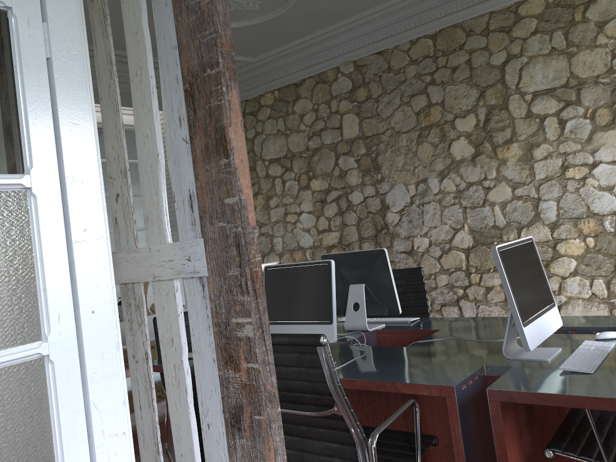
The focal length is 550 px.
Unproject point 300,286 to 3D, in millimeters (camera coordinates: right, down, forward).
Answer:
(-40, 295, 2969)

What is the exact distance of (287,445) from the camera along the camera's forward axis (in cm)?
218

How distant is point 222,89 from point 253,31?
2.91m

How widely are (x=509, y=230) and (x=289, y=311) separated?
1891mm

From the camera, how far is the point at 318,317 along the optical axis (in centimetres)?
287

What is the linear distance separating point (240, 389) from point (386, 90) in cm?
338

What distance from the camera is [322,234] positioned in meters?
5.04

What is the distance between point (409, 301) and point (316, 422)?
2032 mm

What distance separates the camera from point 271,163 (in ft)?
17.6

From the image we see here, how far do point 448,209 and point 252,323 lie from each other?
2956 millimetres

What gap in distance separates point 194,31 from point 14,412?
3.80ft

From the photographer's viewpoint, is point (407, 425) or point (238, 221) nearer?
point (238, 221)

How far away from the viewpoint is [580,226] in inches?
146

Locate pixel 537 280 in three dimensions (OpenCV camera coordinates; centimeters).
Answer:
(100, 21, 244)

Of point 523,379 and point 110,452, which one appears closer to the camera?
point 110,452

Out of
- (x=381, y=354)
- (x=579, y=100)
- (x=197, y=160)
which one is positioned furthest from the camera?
(x=579, y=100)

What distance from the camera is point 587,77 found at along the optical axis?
3.60 m

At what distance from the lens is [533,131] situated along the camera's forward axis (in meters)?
3.84

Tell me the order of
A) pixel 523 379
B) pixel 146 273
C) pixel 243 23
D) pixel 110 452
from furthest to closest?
pixel 243 23, pixel 523 379, pixel 146 273, pixel 110 452

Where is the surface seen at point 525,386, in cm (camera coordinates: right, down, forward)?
(76, 54, 198)

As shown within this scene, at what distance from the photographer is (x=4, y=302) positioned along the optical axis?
1365mm

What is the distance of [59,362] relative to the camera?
4.73 ft

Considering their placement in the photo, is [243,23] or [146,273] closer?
[146,273]
